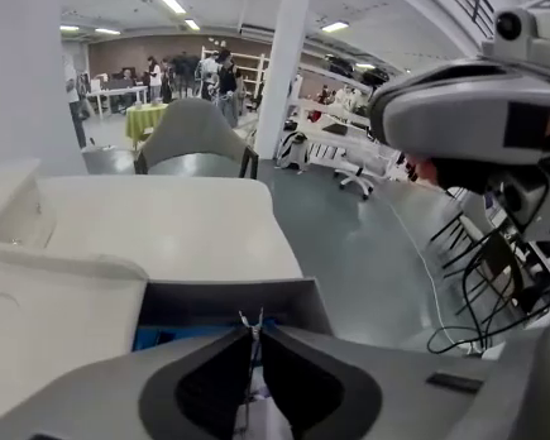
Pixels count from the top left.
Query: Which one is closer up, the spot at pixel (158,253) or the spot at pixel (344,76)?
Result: The spot at pixel (158,253)
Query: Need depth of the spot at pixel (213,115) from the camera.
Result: Roughly 81.0 cm
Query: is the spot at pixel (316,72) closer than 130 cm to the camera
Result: No
